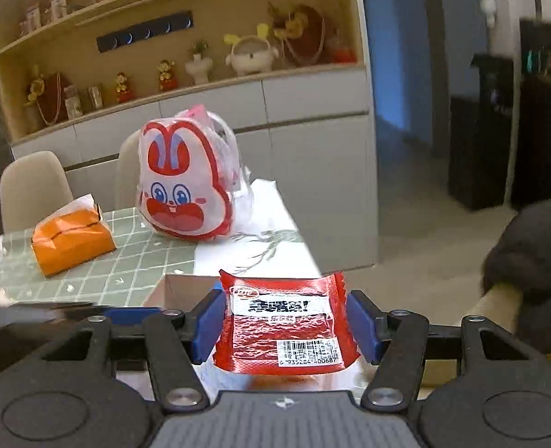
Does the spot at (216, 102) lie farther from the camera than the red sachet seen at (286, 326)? Yes
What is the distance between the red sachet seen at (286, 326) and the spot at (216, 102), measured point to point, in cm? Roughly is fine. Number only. 129
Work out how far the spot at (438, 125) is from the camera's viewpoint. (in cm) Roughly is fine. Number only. 274
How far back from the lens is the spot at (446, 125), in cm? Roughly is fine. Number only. 262
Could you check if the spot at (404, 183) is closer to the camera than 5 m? Yes
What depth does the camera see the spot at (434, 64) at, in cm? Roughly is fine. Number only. 250
